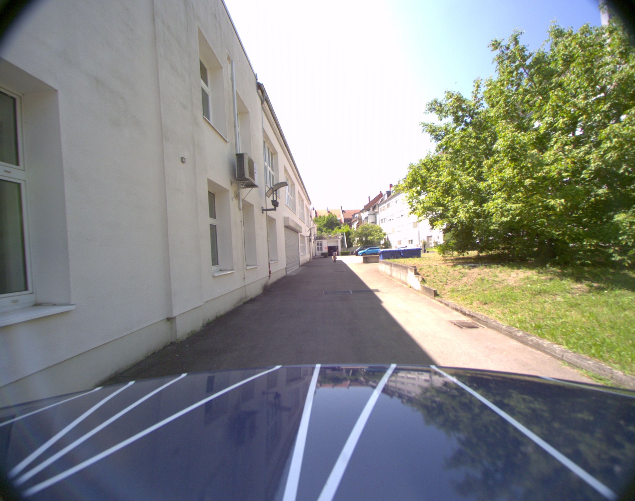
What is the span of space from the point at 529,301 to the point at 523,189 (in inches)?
110

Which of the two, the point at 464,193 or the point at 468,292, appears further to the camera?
the point at 464,193

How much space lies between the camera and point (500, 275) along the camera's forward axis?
738cm

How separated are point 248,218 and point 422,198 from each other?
7.40m

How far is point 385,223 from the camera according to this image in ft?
185

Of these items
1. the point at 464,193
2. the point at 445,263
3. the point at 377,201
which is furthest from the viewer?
the point at 377,201

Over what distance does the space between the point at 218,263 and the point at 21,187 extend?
405 cm

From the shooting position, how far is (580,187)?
616 cm

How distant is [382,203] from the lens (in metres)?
58.8

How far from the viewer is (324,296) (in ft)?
30.6

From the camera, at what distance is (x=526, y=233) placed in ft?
19.8

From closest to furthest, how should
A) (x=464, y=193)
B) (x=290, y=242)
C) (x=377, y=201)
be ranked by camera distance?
(x=464, y=193), (x=290, y=242), (x=377, y=201)

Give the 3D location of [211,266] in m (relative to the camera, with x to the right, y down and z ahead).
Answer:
(-3.04, 0.38, 6.33)

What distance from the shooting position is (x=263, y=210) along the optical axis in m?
9.57

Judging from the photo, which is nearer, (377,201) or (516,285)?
(516,285)

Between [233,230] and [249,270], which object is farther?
[249,270]

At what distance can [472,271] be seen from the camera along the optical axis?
28.5ft

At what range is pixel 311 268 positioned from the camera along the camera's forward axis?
63.9ft

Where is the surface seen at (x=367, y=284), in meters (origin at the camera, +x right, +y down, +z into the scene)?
(2.48, 1.63, 11.48)

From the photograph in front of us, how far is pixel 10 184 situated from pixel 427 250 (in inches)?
1340

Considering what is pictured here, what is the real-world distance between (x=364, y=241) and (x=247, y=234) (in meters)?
52.4

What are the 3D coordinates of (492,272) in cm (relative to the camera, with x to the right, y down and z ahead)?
(621, 71, 799)

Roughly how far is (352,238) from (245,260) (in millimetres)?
49612
